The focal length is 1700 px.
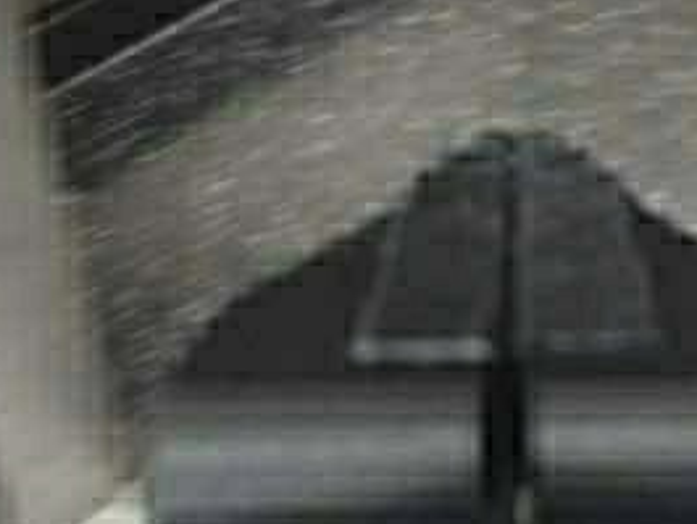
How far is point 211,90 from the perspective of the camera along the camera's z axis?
4.657ft

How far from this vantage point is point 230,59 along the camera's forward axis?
143.5cm

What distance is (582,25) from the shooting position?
4.672ft

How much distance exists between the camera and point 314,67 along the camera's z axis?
142.7 cm

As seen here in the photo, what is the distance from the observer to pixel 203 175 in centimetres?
138.0

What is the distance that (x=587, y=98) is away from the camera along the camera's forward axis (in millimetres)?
1385

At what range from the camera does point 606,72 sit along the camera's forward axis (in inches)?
55.00

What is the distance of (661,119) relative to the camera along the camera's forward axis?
1368 mm

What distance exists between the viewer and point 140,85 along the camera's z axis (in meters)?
1.416
